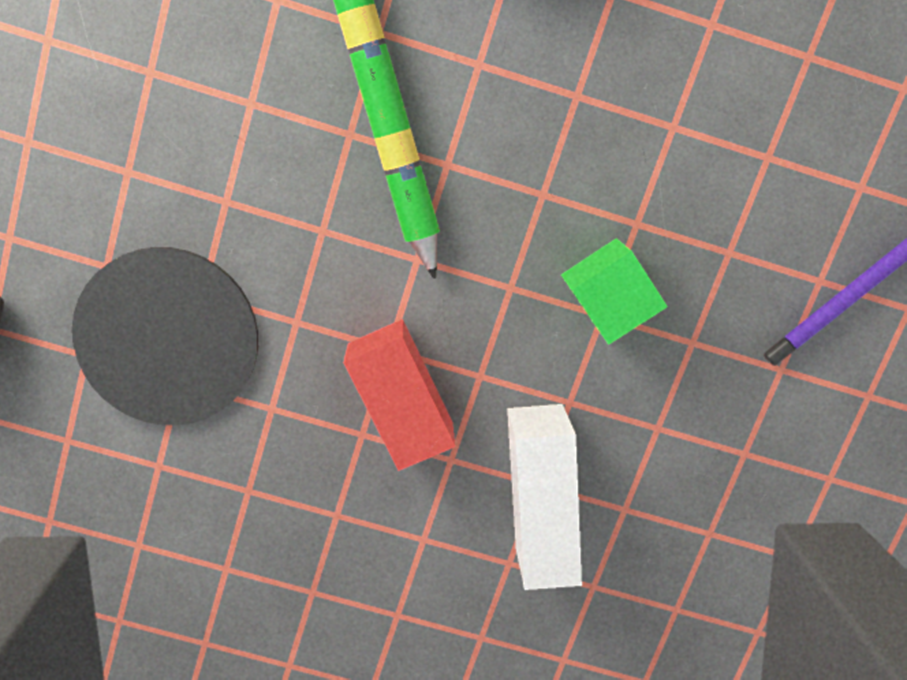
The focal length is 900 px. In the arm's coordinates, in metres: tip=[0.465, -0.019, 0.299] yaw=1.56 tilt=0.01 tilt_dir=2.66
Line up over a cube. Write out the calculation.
Cube: at (614, 290)
Going straight down, the gripper lands at: (418, 217)
Offset right in the image: about 0.082 m
Offset up in the image: about -0.030 m
Image right, in the arm's axes = (cos(yaw), sin(yaw)) = (cos(1.56), sin(1.56)) = (0.011, 1.000)
Image up, in the arm's axes = (-sin(yaw), cos(yaw)) = (-1.000, 0.011)
Move = offset right * image right + offset up * image up = 0.082 * (0.011, 1.000) + (-0.030) * (-1.000, 0.011) = (0.031, 0.082) m
Goal = tip + move = (0.465, -0.019) + (0.031, 0.082) = (0.496, 0.063) m
Distance to move = sqrt(0.031^2 + 0.082^2) = 0.088 m
Lined up to begin with (within 0.02 m)? 0.088 >= 0.02, so no
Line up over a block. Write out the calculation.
Block: at (399, 395)
Going straight down, the gripper lands at: (418, 217)
Offset right in the image: about -0.010 m
Offset up in the image: about -0.076 m
Image right, in the arm's axes = (cos(yaw), sin(yaw)) = (cos(1.56), sin(1.56)) = (0.011, 1.000)
Image up, in the arm's axes = (-sin(yaw), cos(yaw)) = (-1.000, 0.011)
Move = offset right * image right + offset up * image up = -0.010 * (0.011, 1.000) + (-0.076) * (-1.000, 0.011) = (0.076, -0.011) m
Goal = tip + move = (0.465, -0.019) + (0.076, -0.011) = (0.541, -0.030) m
Distance to move = sqrt(0.076^2 + (-0.011)^2) = 0.077 m
Lined up to begin with (within 0.02 m)? 0.077 >= 0.02, so no
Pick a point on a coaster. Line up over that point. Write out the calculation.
Coaster: at (165, 336)
Going straight down, the gripper lands at: (418, 217)
Offset right in the image: about -0.117 m
Offset up in the image: about -0.054 m
Image right, in the arm's axes = (cos(yaw), sin(yaw)) = (cos(1.56), sin(1.56)) = (0.011, 1.000)
Image up, in the arm's axes = (-sin(yaw), cos(yaw)) = (-1.000, 0.011)
Move = offset right * image right + offset up * image up = -0.117 * (0.011, 1.000) + (-0.054) * (-1.000, 0.011) = (0.053, -0.118) m
Goal = tip + move = (0.465, -0.019) + (0.053, -0.118) = (0.518, -0.137) m
Distance to move = sqrt(0.053^2 + (-0.118)^2) = 0.129 m
Lined up to begin with (within 0.02 m)? 0.129 >= 0.02, so no
